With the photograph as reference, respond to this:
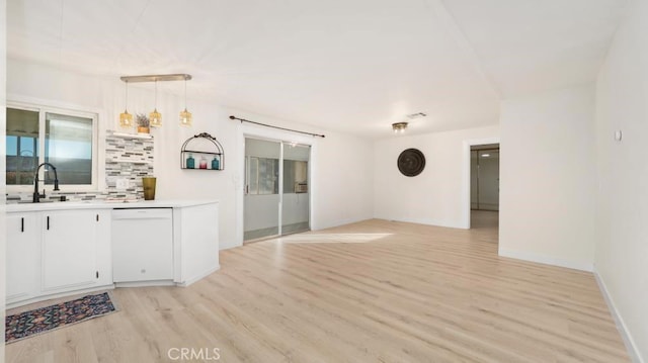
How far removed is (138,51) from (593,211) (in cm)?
562

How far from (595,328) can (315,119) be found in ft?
15.8

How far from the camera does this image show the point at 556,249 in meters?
3.67

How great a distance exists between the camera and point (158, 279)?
9.62 ft

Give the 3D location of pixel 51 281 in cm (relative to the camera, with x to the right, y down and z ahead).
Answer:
(-265, 97, 259)

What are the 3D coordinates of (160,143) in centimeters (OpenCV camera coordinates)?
(-238, -56, 387)

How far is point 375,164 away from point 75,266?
23.1ft

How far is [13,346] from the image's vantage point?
186 centimetres

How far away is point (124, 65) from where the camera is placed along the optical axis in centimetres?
298

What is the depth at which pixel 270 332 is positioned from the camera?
204 centimetres

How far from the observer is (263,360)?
172cm

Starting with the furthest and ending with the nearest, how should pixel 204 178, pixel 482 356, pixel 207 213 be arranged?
pixel 204 178
pixel 207 213
pixel 482 356

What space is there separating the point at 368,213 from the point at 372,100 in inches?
176

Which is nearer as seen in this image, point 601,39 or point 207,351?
point 207,351

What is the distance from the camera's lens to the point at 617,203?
2.22 meters

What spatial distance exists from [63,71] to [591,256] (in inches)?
272

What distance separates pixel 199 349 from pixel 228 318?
0.43 metres

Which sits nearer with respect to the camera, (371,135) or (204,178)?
(204,178)

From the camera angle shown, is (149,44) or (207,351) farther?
(149,44)

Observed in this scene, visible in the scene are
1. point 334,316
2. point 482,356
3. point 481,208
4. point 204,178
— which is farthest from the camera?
point 481,208

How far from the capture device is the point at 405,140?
24.7 feet

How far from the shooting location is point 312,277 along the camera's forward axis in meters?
3.21

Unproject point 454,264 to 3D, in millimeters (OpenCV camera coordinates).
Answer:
(1816, 1159, 3715)
